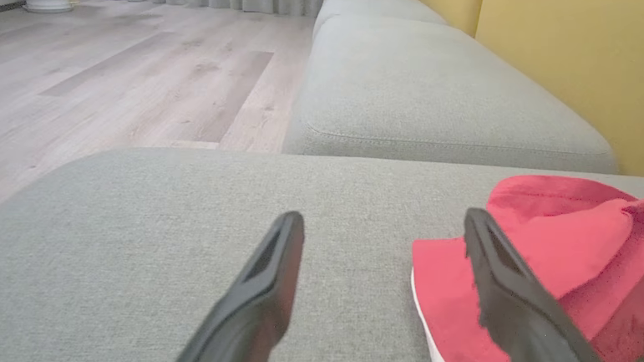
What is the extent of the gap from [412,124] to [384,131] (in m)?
0.048

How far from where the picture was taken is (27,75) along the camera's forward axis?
1.821 metres

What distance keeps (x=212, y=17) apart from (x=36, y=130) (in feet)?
7.194

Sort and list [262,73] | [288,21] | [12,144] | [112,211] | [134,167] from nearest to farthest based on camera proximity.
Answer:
[112,211] → [134,167] → [12,144] → [262,73] → [288,21]

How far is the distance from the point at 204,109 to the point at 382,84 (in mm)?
1013

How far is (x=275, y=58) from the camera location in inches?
91.81

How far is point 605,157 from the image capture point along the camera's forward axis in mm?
626

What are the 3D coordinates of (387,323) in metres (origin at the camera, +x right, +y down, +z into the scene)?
(0.041, 0.088, 0.248)

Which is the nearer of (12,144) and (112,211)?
(112,211)

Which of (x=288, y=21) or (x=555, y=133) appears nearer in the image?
(x=555, y=133)

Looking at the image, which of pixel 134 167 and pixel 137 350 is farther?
pixel 134 167

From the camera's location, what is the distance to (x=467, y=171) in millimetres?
445

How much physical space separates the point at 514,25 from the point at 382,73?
0.664 m

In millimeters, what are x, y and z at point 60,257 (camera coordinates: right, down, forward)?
(-182, 54, 309)

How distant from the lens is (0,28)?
251.1cm

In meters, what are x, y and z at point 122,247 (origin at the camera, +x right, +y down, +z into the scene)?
(-0.144, 0.049, 0.316)

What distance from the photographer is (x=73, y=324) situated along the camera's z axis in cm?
25.5

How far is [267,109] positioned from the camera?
1.637 metres

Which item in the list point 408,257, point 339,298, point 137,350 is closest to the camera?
point 137,350

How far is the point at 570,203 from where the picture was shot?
29.1cm

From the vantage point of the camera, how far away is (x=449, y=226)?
333 millimetres

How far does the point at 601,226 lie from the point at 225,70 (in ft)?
6.693

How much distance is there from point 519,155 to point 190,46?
2202 millimetres
